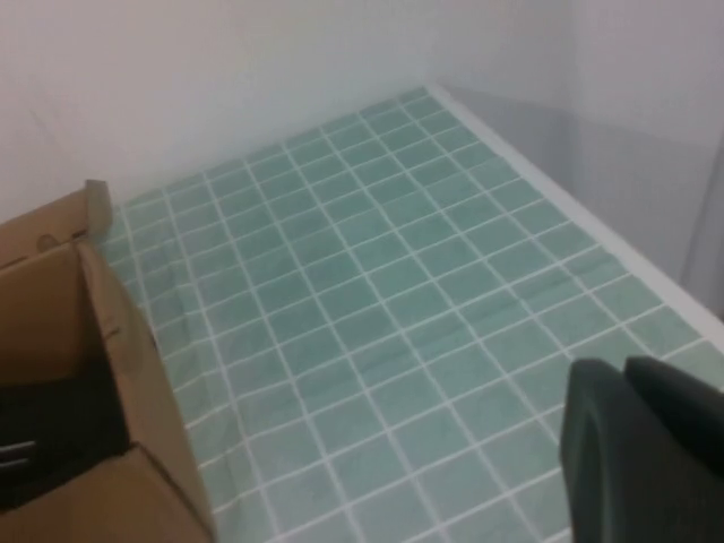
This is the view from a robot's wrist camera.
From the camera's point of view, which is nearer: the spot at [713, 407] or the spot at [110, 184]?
The spot at [713, 407].

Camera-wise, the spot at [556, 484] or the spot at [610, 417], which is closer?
The spot at [610, 417].

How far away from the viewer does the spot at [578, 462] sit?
10.8 cm.

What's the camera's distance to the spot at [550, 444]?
44.9 cm.

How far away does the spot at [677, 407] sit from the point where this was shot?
8.3 cm.

